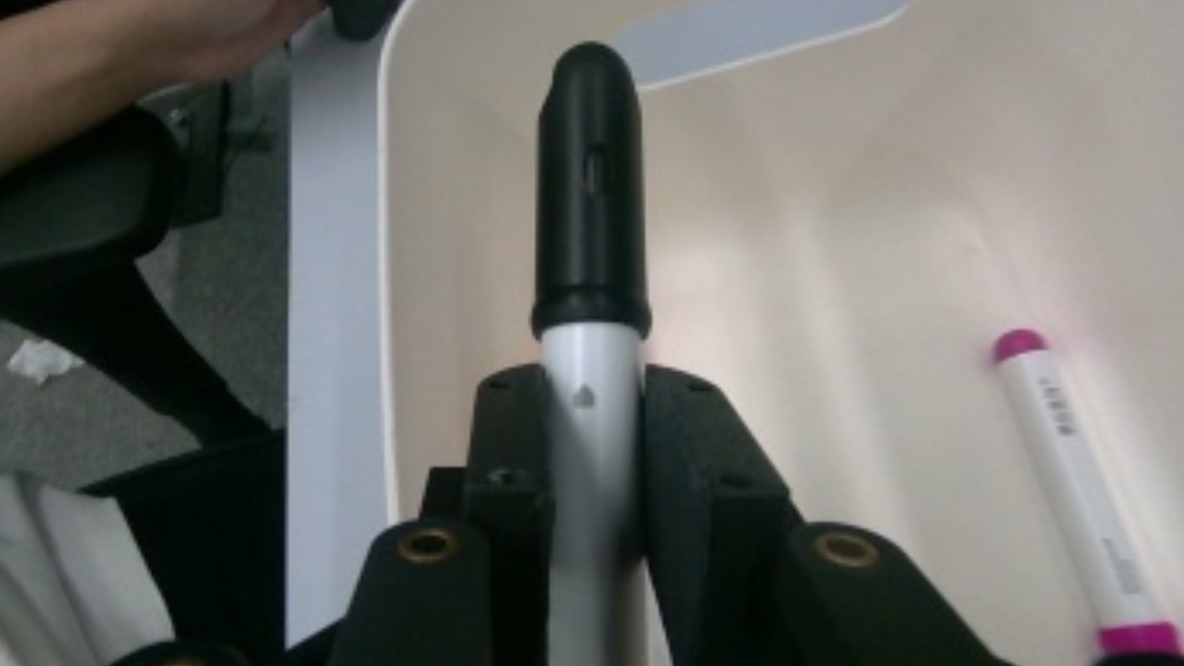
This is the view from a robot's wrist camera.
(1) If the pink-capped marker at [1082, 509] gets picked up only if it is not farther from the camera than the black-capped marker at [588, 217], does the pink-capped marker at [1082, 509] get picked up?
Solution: no
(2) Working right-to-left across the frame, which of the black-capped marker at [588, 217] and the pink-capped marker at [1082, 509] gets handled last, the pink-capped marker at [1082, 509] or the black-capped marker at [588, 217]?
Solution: the black-capped marker
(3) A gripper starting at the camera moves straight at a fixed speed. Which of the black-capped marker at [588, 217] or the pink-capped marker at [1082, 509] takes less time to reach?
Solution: the black-capped marker
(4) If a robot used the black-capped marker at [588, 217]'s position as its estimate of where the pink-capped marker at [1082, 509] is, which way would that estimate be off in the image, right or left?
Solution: left
